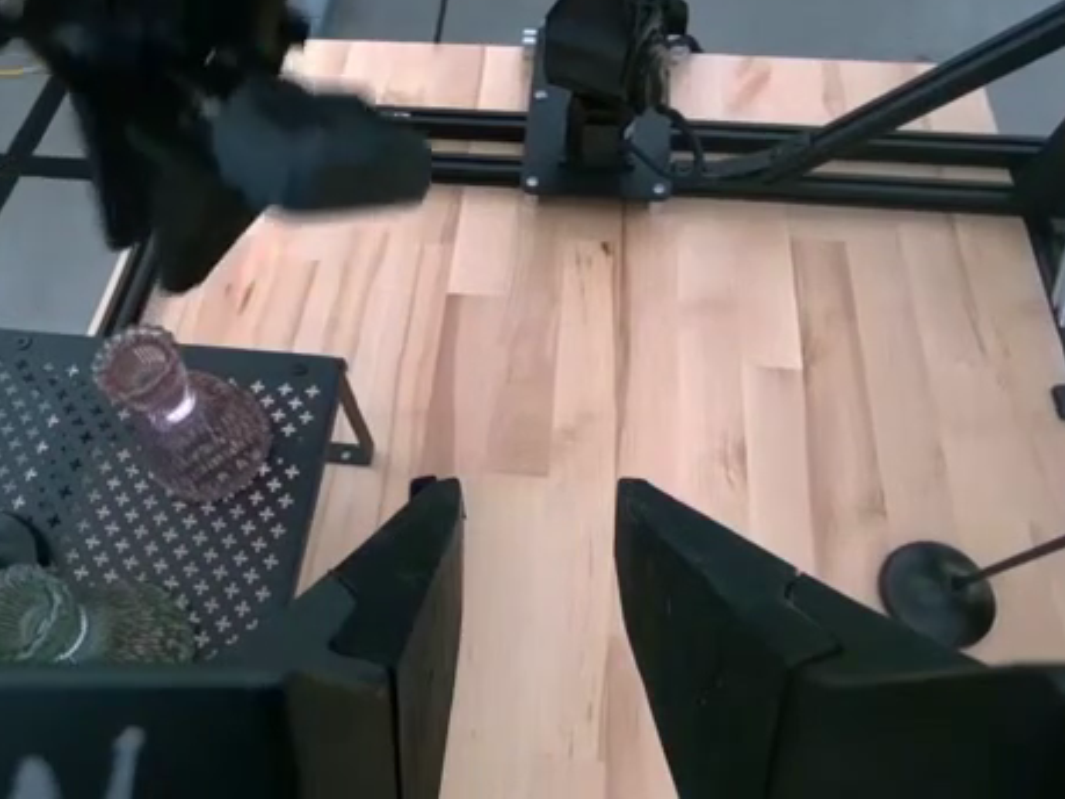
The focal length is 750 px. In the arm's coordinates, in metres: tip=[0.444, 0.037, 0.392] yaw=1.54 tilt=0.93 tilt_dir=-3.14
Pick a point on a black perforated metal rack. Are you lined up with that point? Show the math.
Black perforated metal rack: at (33, 454)
Going straight down, the gripper lands at: (529, 790)
Gap right in the picture ≈ -0.267 m
Gap up in the picture ≈ 0.152 m
Picture right, in the arm's axes = (cos(yaw), sin(yaw)) = (cos(1.54), sin(1.54)) = (0.031, 1.000)
Picture up, in the arm's axes = (-sin(yaw), cos(yaw)) = (-1.000, 0.031)
Move = gap right * picture right + gap up * picture up = -0.267 * (0.031, 1.000) + 0.152 * (-1.000, 0.031) = (-0.160, -0.262) m
Goal = tip + move = (0.444, 0.037) + (-0.160, -0.262) = (0.284, -0.225) m
Length of the move = sqrt((-0.160)^2 + (-0.262)^2) = 0.307 m
Lined up (within 0.02 m)? 0.307 >= 0.02, so no
